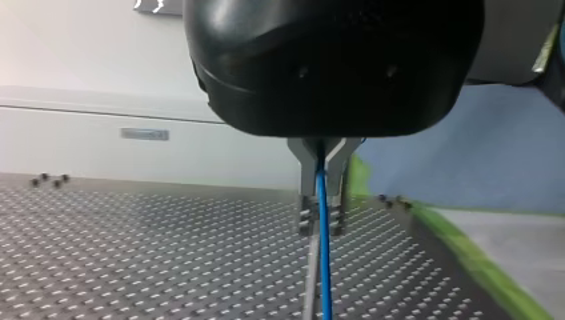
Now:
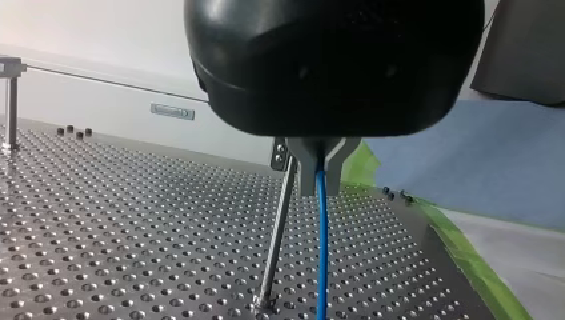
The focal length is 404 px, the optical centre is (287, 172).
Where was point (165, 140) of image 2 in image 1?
[143, 165]
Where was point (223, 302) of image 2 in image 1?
out of view
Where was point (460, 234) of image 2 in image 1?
[467, 239]
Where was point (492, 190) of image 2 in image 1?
[481, 179]
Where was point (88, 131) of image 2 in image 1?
[64, 177]
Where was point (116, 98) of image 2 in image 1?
[84, 127]
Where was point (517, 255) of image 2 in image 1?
[526, 253]
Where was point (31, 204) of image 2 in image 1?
[19, 285]
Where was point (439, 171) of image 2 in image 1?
[426, 165]
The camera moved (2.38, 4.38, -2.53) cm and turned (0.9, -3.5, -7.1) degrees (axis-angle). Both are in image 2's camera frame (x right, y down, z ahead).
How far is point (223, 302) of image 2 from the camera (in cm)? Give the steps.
Match in image 1: out of view, so can't triangulate
Estimated depth ~ 29.8 cm
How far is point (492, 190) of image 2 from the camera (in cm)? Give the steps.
Match in image 1: (481, 179)
Lens distortion: small
Corrected for the turn = (481, 179) rotated by (-0.9, 3.5, 7.1) degrees = (510, 212)
Shift in y = 212 - 190 = 22 px
Pixels from centre = 212 - 172 = 40 px
Depth = (focal length * move down - pixels from centre * move ahead) / shift = (404 * 4.38 - 40 * (-2.53)) / 22 = (1769.52 - (-101.2)) / 22 = 1870.72 / 22 = 85.0 cm
